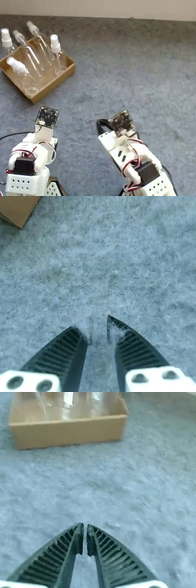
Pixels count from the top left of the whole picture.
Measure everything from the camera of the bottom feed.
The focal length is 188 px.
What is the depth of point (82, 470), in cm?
24.4
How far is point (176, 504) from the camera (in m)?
0.218
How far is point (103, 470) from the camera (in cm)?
24.5
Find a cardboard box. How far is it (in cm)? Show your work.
Location: (68, 431)
Edge pixels: (8, 420), (125, 420)
Size in the image = 125 - 8 = 117 px
Real size ≈ 15.1 cm
Depth = focal length × real size / size in the image = 188 × 15.1 / 117 = 24.3 cm
